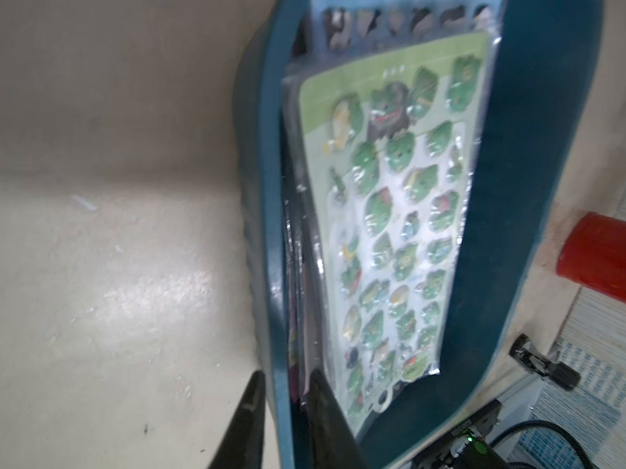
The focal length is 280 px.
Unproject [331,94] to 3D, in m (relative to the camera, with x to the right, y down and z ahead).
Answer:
(0.005, -0.042, 0.088)

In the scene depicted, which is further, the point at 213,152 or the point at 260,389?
the point at 213,152

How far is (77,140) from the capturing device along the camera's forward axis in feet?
0.31

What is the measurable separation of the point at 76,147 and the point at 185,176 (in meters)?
0.04

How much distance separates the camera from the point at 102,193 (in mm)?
106

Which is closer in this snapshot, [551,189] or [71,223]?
[71,223]

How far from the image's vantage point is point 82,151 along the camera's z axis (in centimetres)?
9.7

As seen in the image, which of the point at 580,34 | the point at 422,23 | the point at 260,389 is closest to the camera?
the point at 260,389

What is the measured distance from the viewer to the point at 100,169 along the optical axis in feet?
0.34

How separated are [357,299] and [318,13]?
0.11 meters

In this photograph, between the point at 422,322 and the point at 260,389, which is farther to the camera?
the point at 422,322

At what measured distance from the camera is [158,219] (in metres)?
0.12

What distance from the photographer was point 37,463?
0.438 feet

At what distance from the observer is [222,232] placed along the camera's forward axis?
0.455ft

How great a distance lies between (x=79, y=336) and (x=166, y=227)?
6.1 centimetres

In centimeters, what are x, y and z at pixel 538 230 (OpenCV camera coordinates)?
(12.4, -0.2, 16.7)

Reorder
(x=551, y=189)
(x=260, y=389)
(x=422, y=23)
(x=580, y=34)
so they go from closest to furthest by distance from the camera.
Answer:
(x=260, y=389) < (x=422, y=23) < (x=580, y=34) < (x=551, y=189)

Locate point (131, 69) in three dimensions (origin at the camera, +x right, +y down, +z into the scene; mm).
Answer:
(-67, -57, 96)

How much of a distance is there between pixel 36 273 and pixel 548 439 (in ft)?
2.75

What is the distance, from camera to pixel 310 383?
0.10 metres

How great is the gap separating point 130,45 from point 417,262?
15.5cm

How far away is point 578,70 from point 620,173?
0.40m

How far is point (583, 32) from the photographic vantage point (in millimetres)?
127
